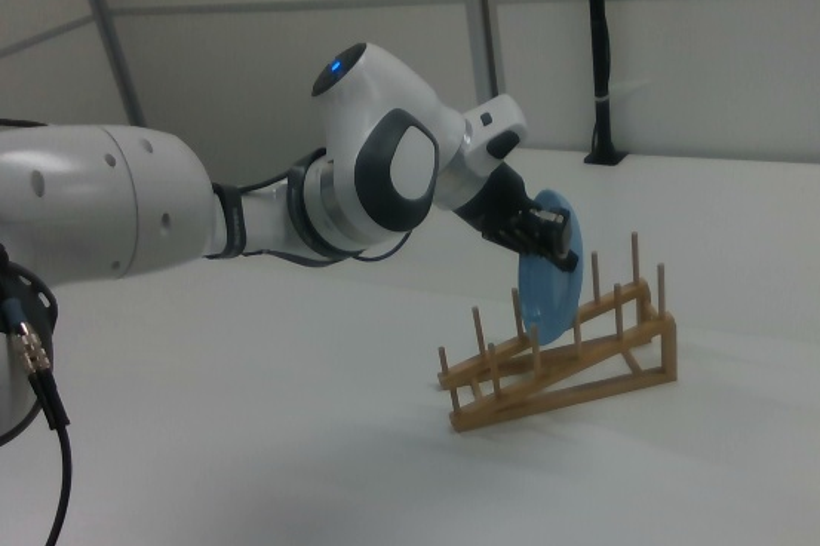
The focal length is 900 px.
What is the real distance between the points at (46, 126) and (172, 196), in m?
0.091
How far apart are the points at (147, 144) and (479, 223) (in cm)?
38.8
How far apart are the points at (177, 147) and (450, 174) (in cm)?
30.0
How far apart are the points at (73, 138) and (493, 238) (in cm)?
51.5
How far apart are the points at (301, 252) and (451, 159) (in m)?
0.170
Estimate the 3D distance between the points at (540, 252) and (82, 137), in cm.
53.1
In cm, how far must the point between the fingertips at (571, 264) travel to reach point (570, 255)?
2.5
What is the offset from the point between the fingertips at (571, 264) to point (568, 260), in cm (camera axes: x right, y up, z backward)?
-0.6, 0.3, 2.4
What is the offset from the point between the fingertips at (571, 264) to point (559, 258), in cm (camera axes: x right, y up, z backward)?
-1.6, 0.5, 2.4
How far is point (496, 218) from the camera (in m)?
0.931
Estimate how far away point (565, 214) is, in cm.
94.6
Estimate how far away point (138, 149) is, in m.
0.620
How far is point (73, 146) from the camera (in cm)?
59.3
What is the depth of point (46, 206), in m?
0.572
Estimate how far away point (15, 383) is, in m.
0.526
